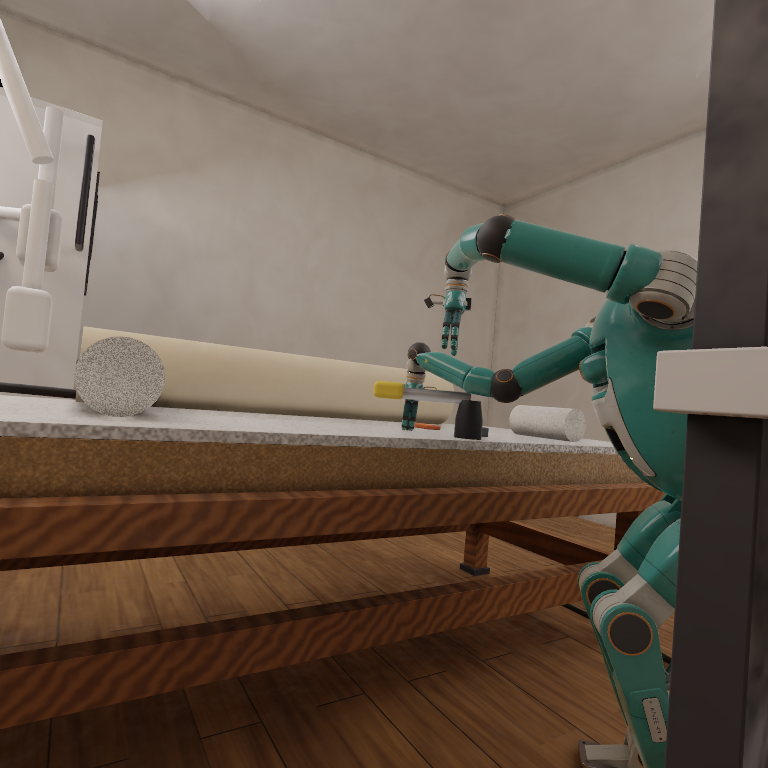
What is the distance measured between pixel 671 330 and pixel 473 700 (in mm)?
1155

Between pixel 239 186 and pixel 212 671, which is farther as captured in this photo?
pixel 239 186

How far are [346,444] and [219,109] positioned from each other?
3.546 m

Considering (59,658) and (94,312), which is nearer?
(59,658)

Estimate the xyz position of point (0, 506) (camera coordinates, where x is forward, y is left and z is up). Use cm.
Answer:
(75.3, 58.5, -18.7)

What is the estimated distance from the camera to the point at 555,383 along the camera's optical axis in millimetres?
4474

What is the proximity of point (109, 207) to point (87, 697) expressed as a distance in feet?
10.675

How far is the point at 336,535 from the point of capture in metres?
2.085

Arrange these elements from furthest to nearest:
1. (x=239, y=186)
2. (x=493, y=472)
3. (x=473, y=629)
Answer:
(x=239, y=186) > (x=473, y=629) > (x=493, y=472)

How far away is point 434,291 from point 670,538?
12.995ft

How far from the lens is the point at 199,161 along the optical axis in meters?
3.612

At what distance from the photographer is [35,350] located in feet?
5.724

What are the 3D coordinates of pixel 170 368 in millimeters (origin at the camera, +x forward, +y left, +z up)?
(1588, 687, 50)

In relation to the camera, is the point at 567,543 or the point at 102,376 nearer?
the point at 102,376

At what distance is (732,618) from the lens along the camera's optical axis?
30.4 centimetres

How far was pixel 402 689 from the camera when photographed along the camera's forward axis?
56.60 inches

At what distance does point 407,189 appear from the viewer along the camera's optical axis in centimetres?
458.8

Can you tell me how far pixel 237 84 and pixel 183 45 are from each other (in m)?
0.433

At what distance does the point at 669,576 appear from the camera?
0.965m

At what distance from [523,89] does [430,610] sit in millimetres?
3367

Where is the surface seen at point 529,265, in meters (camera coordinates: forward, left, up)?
(0.978, -0.288, 0.235)

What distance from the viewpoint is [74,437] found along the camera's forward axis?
85.2 cm

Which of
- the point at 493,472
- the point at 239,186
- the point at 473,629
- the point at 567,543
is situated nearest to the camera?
the point at 493,472
